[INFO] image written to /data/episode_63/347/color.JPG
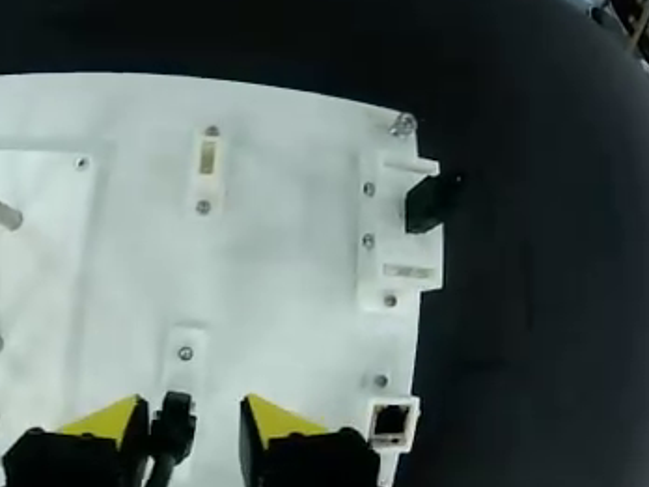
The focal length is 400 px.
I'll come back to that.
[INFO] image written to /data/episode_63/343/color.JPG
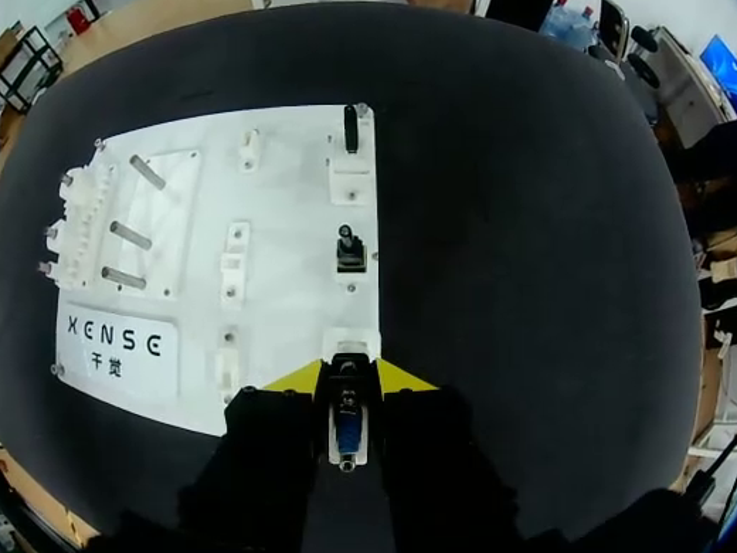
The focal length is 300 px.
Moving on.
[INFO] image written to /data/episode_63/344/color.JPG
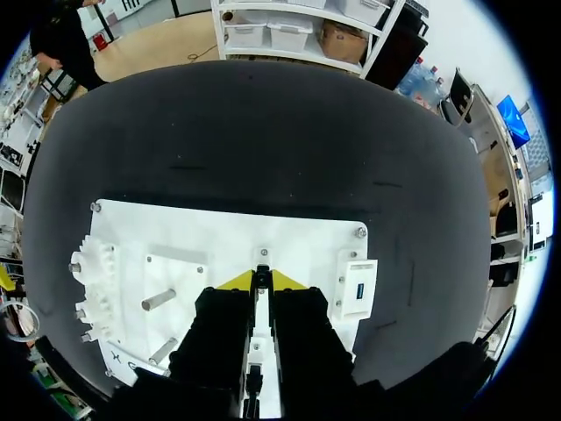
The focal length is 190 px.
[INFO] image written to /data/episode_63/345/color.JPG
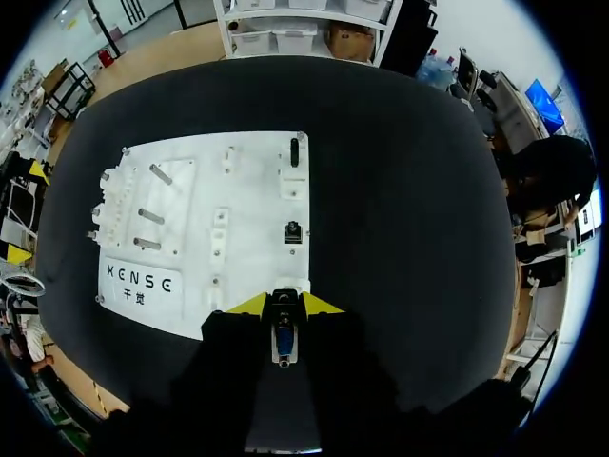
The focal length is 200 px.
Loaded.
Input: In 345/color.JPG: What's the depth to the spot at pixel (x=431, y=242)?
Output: The spot at pixel (x=431, y=242) is at a depth of 215 mm.
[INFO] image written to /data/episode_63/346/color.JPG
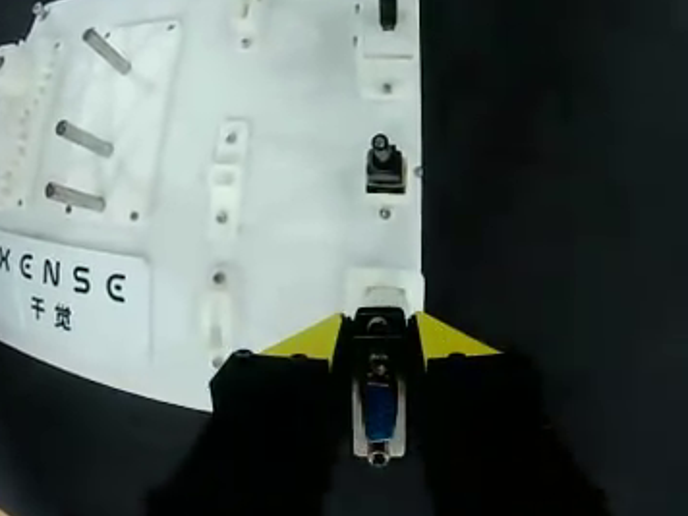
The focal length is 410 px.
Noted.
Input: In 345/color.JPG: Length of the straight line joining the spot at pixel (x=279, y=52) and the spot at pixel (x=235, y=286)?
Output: The real-world distance between the spot at pixel (x=279, y=52) and the spot at pixel (x=235, y=286) is approximately 1566 mm.
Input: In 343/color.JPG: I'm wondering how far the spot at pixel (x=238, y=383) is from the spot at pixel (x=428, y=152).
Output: The spot at pixel (x=428, y=152) and the spot at pixel (x=238, y=383) are 215 mm apart.
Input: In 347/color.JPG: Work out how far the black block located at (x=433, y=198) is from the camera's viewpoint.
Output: Along the camera's viewing axis, the black block located at (x=433, y=198) is 125 mm out.
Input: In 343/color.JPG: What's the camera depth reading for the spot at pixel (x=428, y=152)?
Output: Relative to the camera, the spot at pixel (x=428, y=152) sits at a depth of 217 mm.
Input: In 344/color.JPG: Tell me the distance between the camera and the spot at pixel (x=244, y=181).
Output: The z-distance from the camera to the spot at pixel (x=244, y=181) is 166 mm.
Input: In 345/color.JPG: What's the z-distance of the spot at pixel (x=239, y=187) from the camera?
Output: The spot at pixel (x=239, y=187) appears at a camera distance of 218 mm.
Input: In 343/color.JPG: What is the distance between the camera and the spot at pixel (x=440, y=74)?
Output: The estimated depth of the spot at pixel (x=440, y=74) from the camera is 239 mm.
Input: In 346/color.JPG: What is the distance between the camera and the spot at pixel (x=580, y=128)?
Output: Relative to the camera, the spot at pixel (x=580, y=128) sits at a depth of 185 mm.
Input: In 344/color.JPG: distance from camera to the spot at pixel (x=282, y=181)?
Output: From where the picture was taken, the spot at pixel (x=282, y=181) is about 168 mm away.
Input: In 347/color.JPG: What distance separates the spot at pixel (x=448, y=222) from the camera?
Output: The distance between the lens and the spot at pixel (x=448, y=222) is 183 mm.
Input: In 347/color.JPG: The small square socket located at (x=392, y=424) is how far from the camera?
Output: The distance between the lens and the small square socket located at (x=392, y=424) is 136 mm.
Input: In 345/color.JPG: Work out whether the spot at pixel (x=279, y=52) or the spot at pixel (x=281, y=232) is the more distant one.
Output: Of the spot at pixel (x=279, y=52) and the spot at pixel (x=281, y=232), the more remote from the camera is the spot at pixel (x=279, y=52).
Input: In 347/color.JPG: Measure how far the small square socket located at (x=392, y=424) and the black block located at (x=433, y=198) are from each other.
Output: In the real scene, the small square socket located at (x=392, y=424) and the black block located at (x=433, y=198) are separated by 81 mm, point to point.
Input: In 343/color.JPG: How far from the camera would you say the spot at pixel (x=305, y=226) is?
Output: The camera sees the spot at pixel (x=305, y=226) at a depth of 193 mm.
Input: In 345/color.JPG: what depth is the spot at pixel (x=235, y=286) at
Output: The spot at pixel (x=235, y=286) lies at roughly 192 mm from the camera.
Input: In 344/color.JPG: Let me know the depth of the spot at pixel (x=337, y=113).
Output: The camera sees the spot at pixel (x=337, y=113) at a depth of 191 mm.
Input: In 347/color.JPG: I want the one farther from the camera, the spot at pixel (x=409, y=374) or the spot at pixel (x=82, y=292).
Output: Measured from the camera, the farther of the spot at pixel (x=409, y=374) and the spot at pixel (x=82, y=292) is the spot at pixel (x=409, y=374).
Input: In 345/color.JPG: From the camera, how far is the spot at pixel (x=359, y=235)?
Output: The distance between the lens and the spot at pixel (x=359, y=235) is 214 mm.
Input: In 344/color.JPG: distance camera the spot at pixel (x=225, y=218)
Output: The photo places the spot at pixel (x=225, y=218) at a depth of 152 mm.
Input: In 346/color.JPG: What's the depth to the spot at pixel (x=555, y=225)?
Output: From the lens, the spot at pixel (x=555, y=225) is about 186 mm away.
